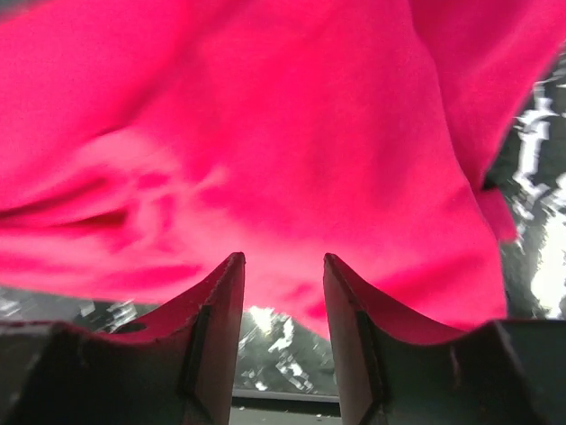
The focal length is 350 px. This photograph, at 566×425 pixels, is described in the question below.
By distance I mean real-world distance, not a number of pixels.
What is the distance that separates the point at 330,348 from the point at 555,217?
0.176m

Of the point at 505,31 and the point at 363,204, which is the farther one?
the point at 363,204

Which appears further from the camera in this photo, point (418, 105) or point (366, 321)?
point (418, 105)

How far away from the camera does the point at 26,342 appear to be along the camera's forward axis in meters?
0.033

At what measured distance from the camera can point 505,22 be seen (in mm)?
119

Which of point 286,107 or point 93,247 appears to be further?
point 93,247

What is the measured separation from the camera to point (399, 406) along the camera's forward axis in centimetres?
5.8

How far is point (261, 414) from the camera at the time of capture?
37.3 cm

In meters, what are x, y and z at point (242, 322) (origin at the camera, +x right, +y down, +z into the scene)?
(-0.032, 0.087, 0.276)

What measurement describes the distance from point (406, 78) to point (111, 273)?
0.221m

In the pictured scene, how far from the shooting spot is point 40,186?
0.663 ft

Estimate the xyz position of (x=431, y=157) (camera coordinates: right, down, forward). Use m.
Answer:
(0.064, -0.024, 0.152)

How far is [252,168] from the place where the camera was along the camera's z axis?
0.173 m

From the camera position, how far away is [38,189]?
0.669 ft

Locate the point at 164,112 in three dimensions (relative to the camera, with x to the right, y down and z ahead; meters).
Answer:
(-0.057, -0.048, 0.169)

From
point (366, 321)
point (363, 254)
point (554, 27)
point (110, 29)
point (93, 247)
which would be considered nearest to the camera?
point (366, 321)

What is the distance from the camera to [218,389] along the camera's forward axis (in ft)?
0.303

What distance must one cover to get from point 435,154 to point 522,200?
0.053 metres

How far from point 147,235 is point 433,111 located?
16.5cm

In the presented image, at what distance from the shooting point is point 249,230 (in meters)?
0.184

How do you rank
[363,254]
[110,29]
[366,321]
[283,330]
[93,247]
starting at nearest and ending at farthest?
[366,321] < [110,29] < [363,254] < [93,247] < [283,330]

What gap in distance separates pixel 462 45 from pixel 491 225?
0.270 ft

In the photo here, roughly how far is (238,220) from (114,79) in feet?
0.288
